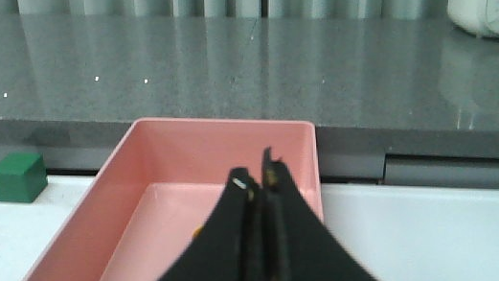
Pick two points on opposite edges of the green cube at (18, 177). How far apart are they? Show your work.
Physical size ~ 6.4 cm
Edges: (18, 153), (18, 201)
Size in pixels = 201 - 153 = 48 px
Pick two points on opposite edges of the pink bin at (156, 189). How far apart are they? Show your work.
Physical size ~ 33.7 cm
Edges: (41, 254), (313, 130)
Size in pixels = sqrt((313 - 41)**2 + (254 - 130)**2) = 299 px
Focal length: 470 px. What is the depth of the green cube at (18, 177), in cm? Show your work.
Depth = focal length * physical size / size in pixels = 470 * 6.4 / 48 = 62.7 cm
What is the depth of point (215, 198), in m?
0.63
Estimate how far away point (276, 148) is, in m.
0.63
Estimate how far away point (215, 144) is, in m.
0.63
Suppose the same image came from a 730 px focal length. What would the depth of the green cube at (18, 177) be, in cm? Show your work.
Depth = focal length * physical size / size in pixels = 730 * 6.4 / 48 = 97.3 cm
